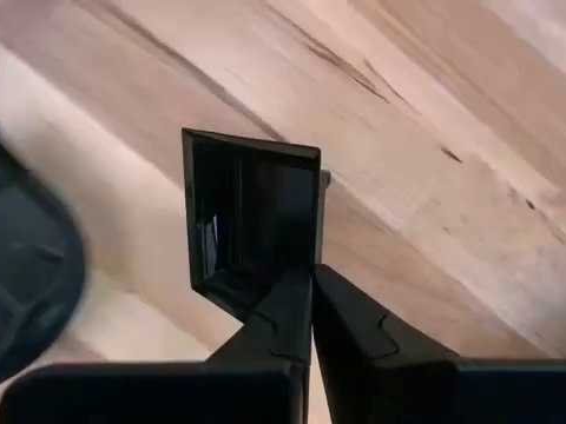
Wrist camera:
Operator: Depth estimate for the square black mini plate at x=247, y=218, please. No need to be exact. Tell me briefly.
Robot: Close to 5 inches.
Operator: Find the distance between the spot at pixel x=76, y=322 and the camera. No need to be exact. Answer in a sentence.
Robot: It's about 7 inches away.
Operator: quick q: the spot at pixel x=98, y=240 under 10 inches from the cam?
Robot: yes
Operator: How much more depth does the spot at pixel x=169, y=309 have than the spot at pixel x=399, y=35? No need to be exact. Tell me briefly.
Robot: 1 inch, approximately.
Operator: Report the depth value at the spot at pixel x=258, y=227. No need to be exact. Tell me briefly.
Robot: 5 inches, roughly.
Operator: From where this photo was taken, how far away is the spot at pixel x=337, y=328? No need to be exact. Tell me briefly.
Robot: Approximately 3 inches.
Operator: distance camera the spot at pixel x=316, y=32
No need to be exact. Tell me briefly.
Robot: 6 inches from the camera.
